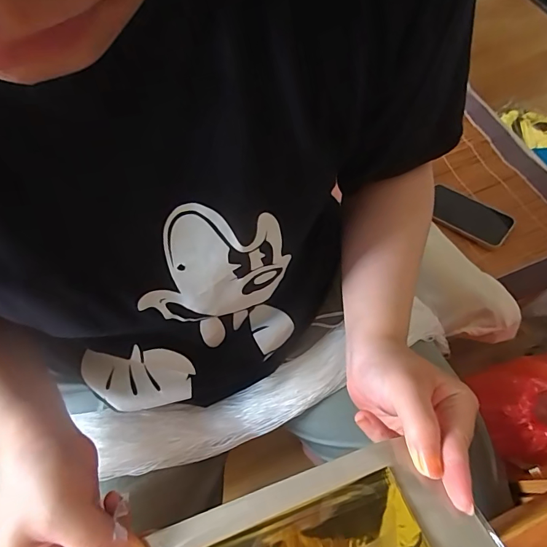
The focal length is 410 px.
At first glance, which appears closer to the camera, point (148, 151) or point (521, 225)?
point (148, 151)

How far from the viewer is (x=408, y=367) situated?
0.922ft

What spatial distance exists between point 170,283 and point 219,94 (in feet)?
0.469

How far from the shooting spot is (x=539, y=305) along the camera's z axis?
0.943m

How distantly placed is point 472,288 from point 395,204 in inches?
10.40

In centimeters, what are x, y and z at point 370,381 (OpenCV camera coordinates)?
(7.0, 7.8, 29.5)

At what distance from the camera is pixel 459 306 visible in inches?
22.81

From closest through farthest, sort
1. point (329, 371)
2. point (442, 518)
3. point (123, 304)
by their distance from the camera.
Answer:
point (442, 518)
point (123, 304)
point (329, 371)

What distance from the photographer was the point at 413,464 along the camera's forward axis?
24.7 cm

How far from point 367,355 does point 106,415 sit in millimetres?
277

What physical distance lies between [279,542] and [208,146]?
223 millimetres

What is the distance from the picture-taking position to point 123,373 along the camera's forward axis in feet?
1.315

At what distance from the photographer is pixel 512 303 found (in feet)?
1.951

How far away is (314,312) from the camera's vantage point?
45.8cm

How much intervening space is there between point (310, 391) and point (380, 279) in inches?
6.29

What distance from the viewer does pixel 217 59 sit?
204 millimetres

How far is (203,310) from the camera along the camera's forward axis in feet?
1.089

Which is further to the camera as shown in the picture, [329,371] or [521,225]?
[521,225]

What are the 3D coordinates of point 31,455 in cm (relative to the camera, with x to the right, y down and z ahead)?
(-14.9, 11.2, 25.3)

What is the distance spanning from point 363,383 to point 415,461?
70 millimetres

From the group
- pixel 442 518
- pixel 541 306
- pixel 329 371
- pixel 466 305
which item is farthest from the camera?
pixel 541 306

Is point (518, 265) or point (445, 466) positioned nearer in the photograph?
point (445, 466)

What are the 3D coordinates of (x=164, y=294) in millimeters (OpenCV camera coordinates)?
(-82, 16, 307)
